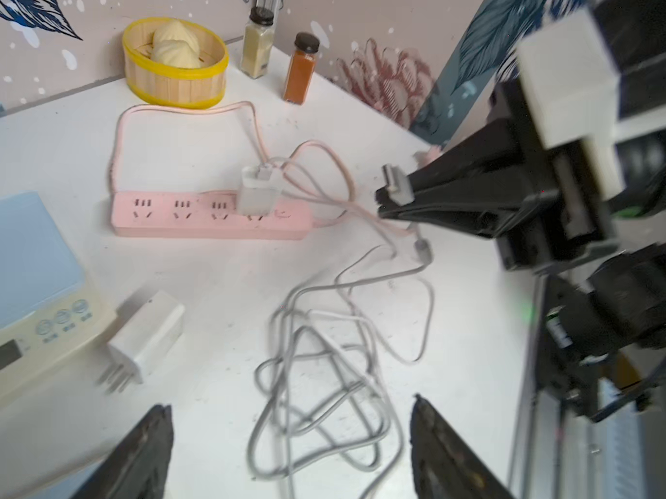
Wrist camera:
The depth at pixel [43, 142] is 367 mm.
The photo places pixel [186, 432] at a depth of 270 mm.
The distance from the camera to pixel [145, 350] comes out to 243 mm.
Measured from the camera, pixel [565, 62] is 123 mm away.
The depth of pixel [147, 459] is 77 mm.
As the crow flies, pixel [145, 350] to pixel [186, 432] is 78 mm.
